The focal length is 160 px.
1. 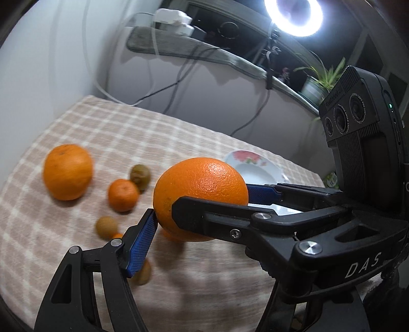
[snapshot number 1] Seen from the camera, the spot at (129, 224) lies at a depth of 16 centimetres.
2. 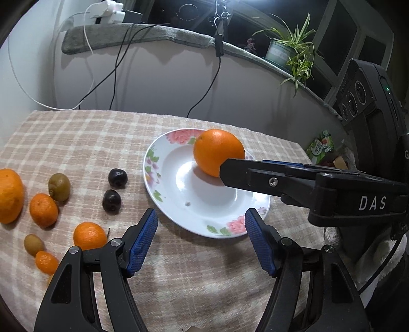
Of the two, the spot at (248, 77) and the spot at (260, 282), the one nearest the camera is the spot at (260, 282).
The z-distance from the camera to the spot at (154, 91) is 41 centimetres.
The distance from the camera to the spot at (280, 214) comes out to 23 centimetres.
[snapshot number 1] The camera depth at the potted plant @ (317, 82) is 41 centimetres.
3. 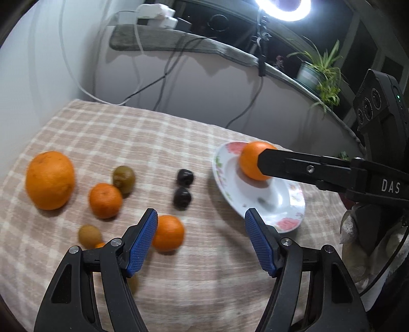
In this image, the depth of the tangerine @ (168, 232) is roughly 13 centimetres.
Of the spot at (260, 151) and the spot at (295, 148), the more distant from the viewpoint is the spot at (295, 148).
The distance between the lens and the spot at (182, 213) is 19 centimetres.
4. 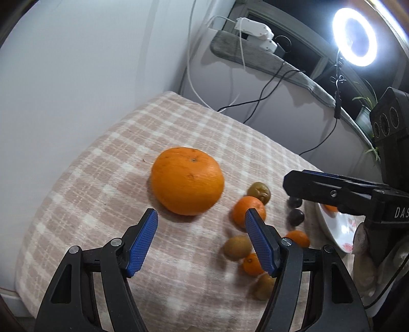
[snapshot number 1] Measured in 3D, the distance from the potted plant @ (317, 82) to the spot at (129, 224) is 71 centimetres.
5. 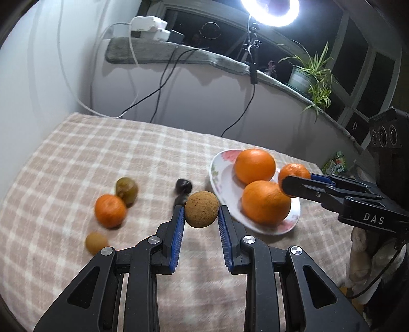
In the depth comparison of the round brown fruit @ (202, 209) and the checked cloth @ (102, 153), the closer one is the round brown fruit.
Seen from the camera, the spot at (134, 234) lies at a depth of 16 centimetres.
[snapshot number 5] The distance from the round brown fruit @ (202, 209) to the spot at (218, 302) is 12 centimetres.
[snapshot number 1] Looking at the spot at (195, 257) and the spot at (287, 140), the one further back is the spot at (287, 140).
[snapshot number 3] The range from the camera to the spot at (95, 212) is 13 centimetres.
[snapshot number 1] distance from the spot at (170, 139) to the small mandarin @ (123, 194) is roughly 17 centimetres
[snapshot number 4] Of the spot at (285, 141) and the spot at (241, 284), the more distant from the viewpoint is the spot at (285, 141).
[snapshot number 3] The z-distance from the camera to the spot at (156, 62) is 36 centimetres.
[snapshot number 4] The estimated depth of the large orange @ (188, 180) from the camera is 13 centimetres.
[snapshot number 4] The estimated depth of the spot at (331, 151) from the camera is 46 centimetres.
